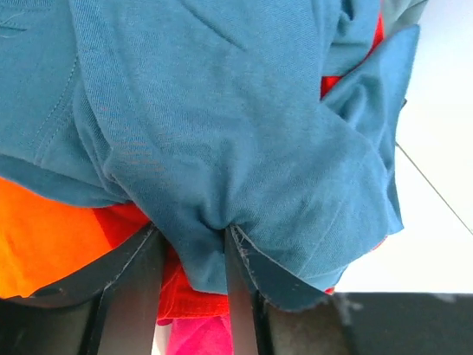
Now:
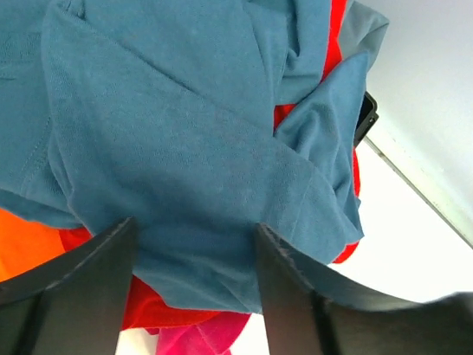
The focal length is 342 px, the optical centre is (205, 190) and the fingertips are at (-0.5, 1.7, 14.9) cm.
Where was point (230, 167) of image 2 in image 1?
[274, 137]
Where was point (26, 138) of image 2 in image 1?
[43, 96]
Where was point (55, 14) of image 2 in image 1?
out of view
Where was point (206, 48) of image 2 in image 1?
out of view
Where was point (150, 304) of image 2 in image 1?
[178, 289]
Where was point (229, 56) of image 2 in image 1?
[281, 11]
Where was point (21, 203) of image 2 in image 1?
[33, 173]
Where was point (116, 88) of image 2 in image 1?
[154, 38]
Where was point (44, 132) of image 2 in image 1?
[65, 90]
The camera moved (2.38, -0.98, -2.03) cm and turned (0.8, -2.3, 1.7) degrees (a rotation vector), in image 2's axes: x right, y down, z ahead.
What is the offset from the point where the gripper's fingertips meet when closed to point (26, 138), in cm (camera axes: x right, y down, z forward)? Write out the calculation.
Match in image 1: (43, 96)
Lens distortion: small
Corrected for the turn = (43, 96) rotated by (-0.8, 2.3, -1.7) degrees = (57, 107)
Parallax in x = 57 - 26 = 31 px
Pixels from centre = 57 - 205 = -148 px
Depth = (focal length * move right - pixels from centre * move ahead) / parallax = (342 * 2.38 - (-148) * (-2.03)) / 31 = (813.96 - 300.44) / 31 = 513.52 / 31 = 16.6 cm
Right of the camera = (x - centre x) * depth / focal length = (26 - 205) * 16.6 / 342 = -8.7 cm
Down from the camera = (y - centre y) * depth / focal length = (138 - 190) * 16.6 / 342 = -2.5 cm
Offset = (right, down, depth) - fingertips = (-8.7, -2.5, 16.6) - (-0.5, 1.7, 14.9) = (-8.2, -4.2, 1.7) cm
If I closed now, would that point be between the fingertips? no
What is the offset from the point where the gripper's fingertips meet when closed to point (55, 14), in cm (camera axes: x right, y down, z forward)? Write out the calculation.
Match in image 1: out of view, so can't triangulate
Depth by eye ≈ 14.4 cm
Right of the camera = (x - centre x) * depth / focal length = (55 - 205) * 14.4 / 342 = -6.3 cm
Down from the camera = (y - centre y) * depth / focal length = (14 - 190) * 14.4 / 342 = -7.4 cm
Offset = (right, down, depth) - fingertips = (-6.3, -7.4, 14.4) - (-0.5, 1.7, 14.9) = (-5.8, -9.1, -0.5) cm
If I closed now, would that point be between the fingertips? no
